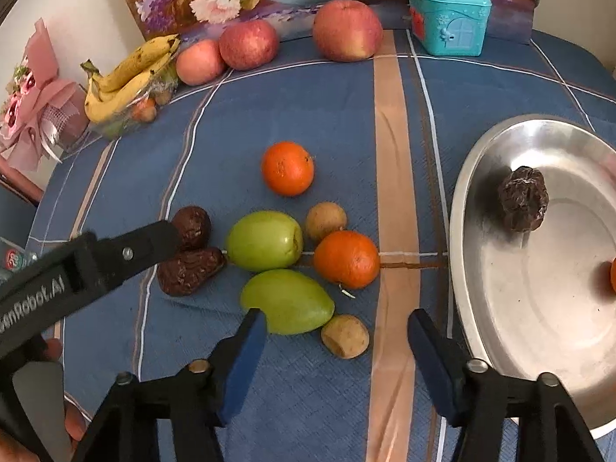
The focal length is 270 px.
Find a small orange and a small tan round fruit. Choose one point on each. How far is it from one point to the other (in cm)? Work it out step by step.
Small orange: pixel (347, 258), depth ≈ 14.0 cm
Small tan round fruit: pixel (344, 335), depth ≈ 13.6 cm
Offset across the image ≈ 4.1 cm
Depth offset = 14.0 - 13.6 = 0.4 cm
Straight-line distance = √(offset across the image² + depth offset²) = √(4.1² + 0.4²) = 4.1 cm
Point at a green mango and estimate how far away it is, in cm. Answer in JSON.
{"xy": [295, 306], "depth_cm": 13.6}
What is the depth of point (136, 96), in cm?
23.5
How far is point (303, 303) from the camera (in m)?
0.136
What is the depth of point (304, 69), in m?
0.247
